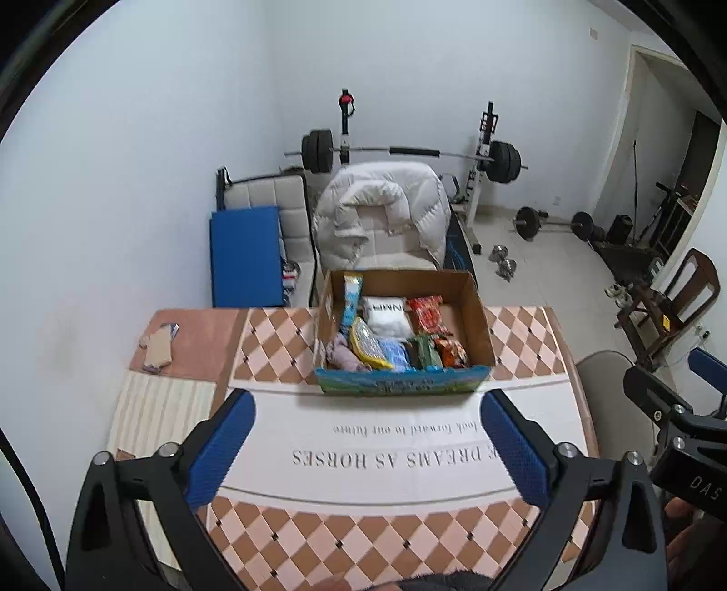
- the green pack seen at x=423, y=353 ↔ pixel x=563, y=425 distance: 37.8 cm
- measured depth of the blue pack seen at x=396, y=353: 55.9 cm
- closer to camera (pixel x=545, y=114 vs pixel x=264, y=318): pixel x=264, y=318
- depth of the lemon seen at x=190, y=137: not in this picture
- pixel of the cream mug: no cream mug visible
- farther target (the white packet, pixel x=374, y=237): pixel x=374, y=237
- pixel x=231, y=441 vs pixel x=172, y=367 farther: pixel x=172, y=367
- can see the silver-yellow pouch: YES
